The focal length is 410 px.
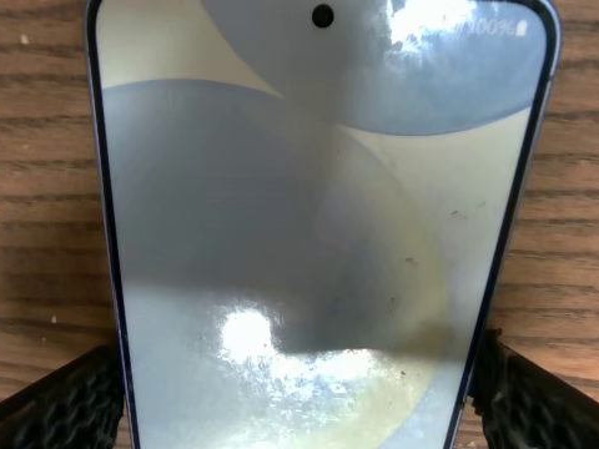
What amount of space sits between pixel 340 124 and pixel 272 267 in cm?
2.9

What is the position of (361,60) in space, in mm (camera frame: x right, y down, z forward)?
(10, -26, 65)

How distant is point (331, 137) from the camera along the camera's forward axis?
0.227 feet

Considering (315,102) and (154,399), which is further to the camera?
(154,399)

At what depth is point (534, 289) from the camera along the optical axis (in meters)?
0.091

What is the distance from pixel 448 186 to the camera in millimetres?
72

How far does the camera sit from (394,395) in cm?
8.9

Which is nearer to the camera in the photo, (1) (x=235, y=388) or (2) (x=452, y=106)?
(2) (x=452, y=106)

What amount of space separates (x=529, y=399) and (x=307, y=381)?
1.67 inches

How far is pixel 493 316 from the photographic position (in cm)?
9.3

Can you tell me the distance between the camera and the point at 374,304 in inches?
3.18

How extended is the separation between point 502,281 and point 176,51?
8.0 cm

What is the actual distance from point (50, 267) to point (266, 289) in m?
0.048

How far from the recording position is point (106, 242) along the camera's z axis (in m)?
0.078

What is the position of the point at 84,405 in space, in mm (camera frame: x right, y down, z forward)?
(-41, 34, 75)

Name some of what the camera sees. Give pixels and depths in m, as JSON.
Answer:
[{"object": "phone", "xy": [311, 225], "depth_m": 0.075}]

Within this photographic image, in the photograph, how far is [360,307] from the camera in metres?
0.081
